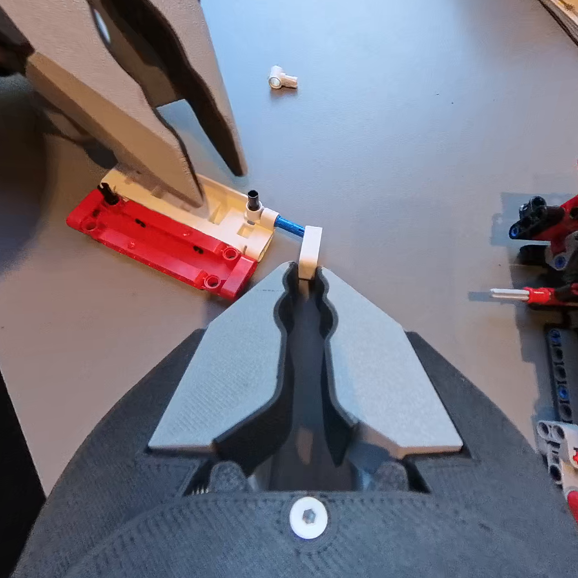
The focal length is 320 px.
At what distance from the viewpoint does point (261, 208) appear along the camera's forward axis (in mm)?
157

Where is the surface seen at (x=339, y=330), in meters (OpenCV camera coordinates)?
(0.016, 0.013, 0.094)

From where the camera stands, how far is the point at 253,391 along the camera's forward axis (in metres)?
0.076

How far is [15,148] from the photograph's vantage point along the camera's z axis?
0.180 m

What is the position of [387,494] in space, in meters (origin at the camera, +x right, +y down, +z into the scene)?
(0.017, 0.035, 0.051)

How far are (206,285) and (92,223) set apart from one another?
0.216 feet

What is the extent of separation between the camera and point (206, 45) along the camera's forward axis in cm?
13.4

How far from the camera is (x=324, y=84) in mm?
185

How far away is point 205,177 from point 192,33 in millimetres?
54

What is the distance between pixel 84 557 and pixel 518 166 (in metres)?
0.222

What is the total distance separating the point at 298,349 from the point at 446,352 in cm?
6.9

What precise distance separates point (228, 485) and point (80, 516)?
2.5 centimetres

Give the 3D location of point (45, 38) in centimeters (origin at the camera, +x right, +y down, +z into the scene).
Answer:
(-7.0, -7.3, 10.0)

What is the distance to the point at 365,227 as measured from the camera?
0.525 feet

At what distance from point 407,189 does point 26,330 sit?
0.646ft

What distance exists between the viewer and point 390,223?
0.160 metres

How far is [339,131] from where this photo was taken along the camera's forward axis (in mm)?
176

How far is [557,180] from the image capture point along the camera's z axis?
16.2cm
